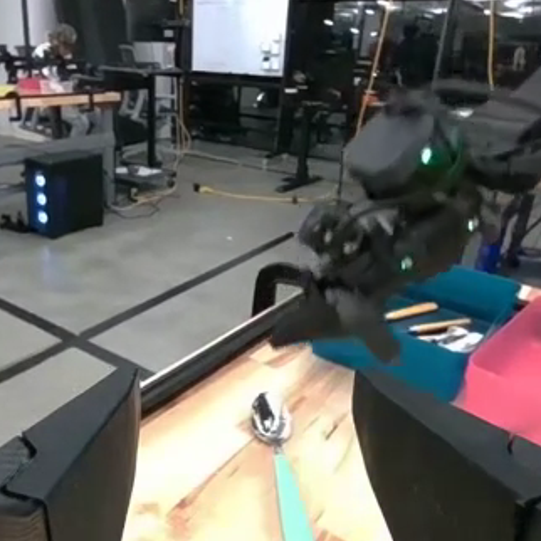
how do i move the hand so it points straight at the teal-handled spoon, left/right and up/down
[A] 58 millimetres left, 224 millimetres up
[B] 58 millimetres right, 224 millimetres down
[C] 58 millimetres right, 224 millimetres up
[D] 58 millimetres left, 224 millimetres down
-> [B] 58 millimetres right, 224 millimetres down
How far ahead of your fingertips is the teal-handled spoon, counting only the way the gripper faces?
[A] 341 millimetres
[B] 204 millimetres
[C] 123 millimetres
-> [A] 341 millimetres
